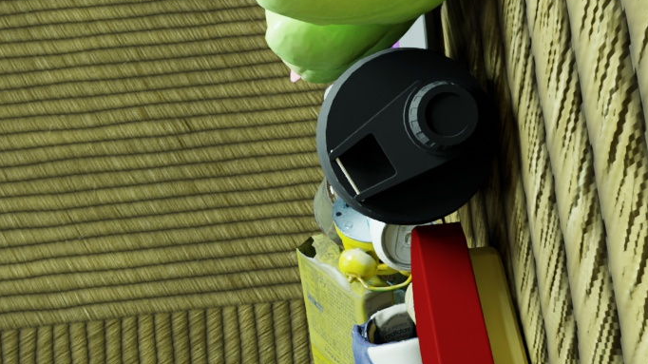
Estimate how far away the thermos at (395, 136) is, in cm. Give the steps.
Edges: (316, 138), (495, 138)
Actual span parallel to the image plane ≈ 9.5 cm
Span in the image = 495 - 316 = 179 px
Focal length ≈ 870 px
Depth = focal length · actual span / span in the image = 870 · 9.5 / 179 = 46.2 cm
